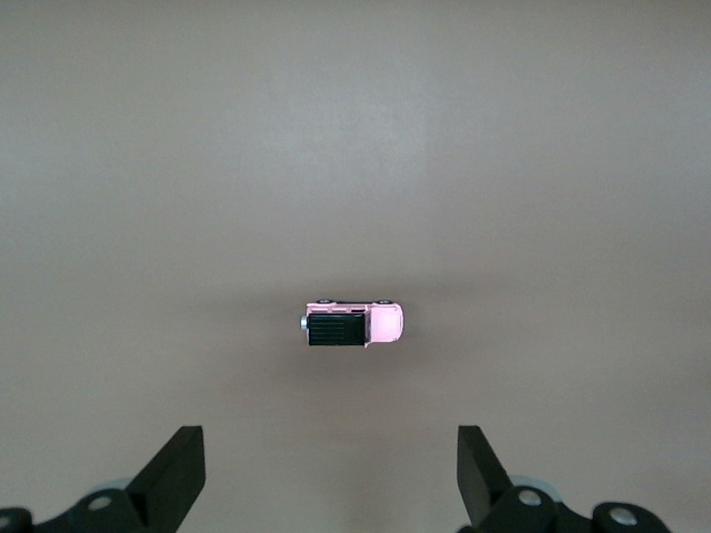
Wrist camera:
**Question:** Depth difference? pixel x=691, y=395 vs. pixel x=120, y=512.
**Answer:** 49.7 cm.

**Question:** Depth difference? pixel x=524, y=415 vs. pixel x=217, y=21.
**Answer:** 9.2 cm.

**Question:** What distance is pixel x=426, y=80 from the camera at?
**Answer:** 52.3 cm.

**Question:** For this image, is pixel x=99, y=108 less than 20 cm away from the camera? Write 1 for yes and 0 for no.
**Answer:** 0

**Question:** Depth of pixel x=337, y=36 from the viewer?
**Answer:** 51.4 cm.

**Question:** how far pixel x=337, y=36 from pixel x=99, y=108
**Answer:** 30.6 cm.

